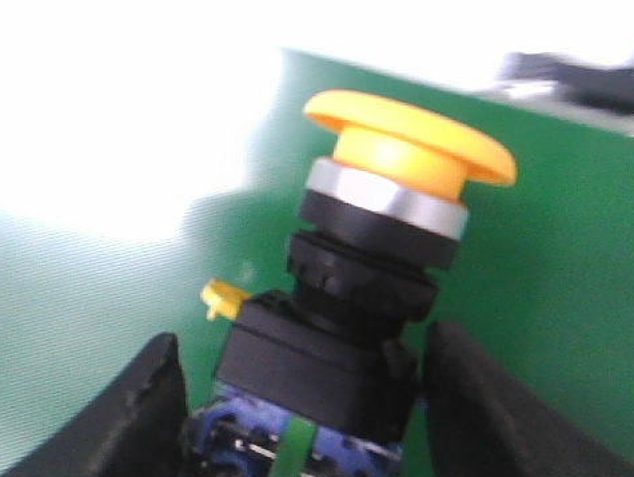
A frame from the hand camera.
1. depth of the button located at (389, 230)
Approximately 104 millimeters.
2. depth of the point at (11, 406)
Approximately 195 millimeters.
3. depth of the point at (333, 396)
Approximately 103 millimeters.
4. depth of the point at (80, 161)
Approximately 193 millimeters.
5. depth of the point at (308, 462)
Approximately 104 millimeters.
